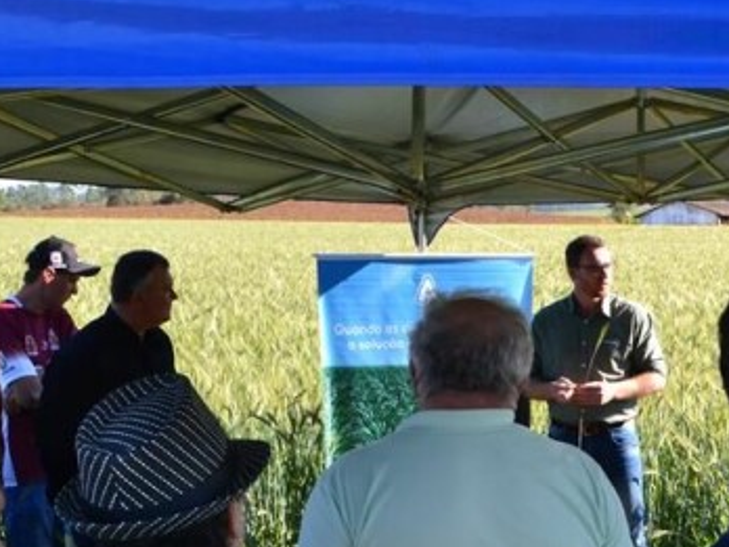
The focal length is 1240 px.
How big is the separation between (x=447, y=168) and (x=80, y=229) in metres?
41.1

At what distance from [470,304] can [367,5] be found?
940 millimetres

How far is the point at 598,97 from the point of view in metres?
3.58

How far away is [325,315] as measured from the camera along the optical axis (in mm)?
5471

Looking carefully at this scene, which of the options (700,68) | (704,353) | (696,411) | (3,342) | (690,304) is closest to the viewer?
(700,68)

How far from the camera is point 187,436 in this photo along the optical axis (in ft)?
5.47

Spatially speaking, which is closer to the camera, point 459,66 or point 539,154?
point 459,66

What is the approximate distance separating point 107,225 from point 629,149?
46.2 meters

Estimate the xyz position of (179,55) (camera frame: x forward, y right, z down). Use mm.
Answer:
(1517, -217, -258)

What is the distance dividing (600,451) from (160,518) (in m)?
4.23

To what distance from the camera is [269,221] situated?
2351 inches

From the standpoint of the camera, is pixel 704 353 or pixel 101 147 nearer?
pixel 101 147

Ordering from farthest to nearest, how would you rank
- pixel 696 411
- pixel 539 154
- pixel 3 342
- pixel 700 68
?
pixel 696 411, pixel 3 342, pixel 539 154, pixel 700 68

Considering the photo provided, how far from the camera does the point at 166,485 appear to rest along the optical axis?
161cm

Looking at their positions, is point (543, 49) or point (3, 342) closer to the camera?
point (543, 49)

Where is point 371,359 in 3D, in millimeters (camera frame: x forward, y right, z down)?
(5454, 36, 377)

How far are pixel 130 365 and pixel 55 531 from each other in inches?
53.2

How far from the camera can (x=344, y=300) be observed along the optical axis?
5442 mm

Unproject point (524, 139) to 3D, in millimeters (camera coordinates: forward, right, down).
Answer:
(4141, 538, -449)

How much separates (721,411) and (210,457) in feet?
18.8

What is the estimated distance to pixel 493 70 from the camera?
4.68 ft

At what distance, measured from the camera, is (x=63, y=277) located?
17.2 feet

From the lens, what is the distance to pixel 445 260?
548cm
